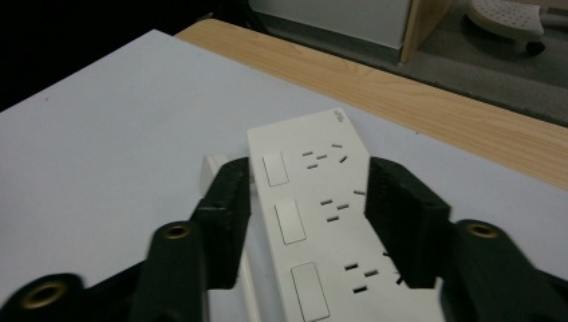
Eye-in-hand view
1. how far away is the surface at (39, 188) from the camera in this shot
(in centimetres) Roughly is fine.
26
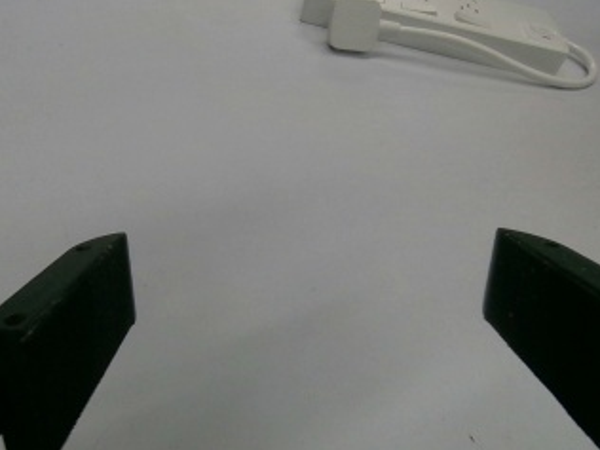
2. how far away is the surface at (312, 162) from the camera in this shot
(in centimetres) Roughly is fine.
23
